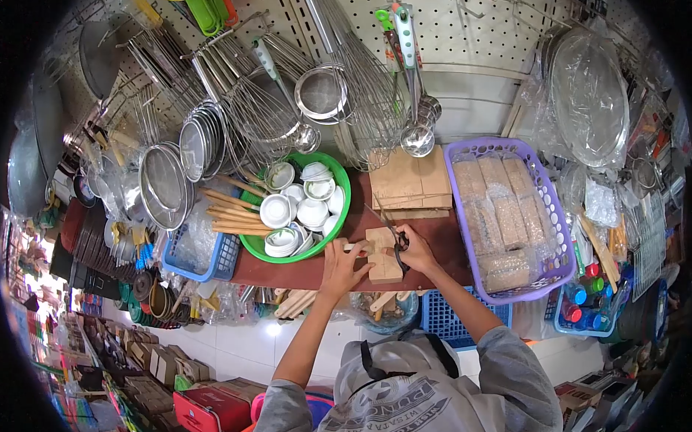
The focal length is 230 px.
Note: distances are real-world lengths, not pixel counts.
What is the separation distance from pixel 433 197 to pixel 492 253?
207 mm

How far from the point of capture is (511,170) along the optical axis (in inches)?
21.50

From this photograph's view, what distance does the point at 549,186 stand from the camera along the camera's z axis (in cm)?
44.8

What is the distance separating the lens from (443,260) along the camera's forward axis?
23.43 inches

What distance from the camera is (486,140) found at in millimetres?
582

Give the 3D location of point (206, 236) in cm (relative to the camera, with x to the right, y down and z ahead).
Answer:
(-51.1, 7.5, 72.4)

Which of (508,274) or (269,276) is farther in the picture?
(269,276)

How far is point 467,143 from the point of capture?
597 millimetres

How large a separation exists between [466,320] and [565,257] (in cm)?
43.8

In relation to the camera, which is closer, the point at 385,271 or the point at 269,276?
the point at 385,271

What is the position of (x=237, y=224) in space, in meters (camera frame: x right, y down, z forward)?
(-0.294, 0.023, 0.573)

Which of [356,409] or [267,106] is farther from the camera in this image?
[267,106]

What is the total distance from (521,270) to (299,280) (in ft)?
2.01

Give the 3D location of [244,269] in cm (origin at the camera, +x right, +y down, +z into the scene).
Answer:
(-34.4, 18.0, 70.7)

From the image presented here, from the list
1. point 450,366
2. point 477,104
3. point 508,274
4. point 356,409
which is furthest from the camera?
point 477,104

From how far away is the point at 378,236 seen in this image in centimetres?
57.1

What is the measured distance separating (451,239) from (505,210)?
192 millimetres

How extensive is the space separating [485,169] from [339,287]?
1.683ft

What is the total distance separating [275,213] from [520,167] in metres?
0.72

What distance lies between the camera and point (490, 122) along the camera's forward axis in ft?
1.82

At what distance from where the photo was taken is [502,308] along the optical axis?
802 mm

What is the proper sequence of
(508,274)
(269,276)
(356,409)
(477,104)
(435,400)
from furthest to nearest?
(269,276) → (477,104) → (508,274) → (356,409) → (435,400)

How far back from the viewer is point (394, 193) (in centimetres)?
56.3
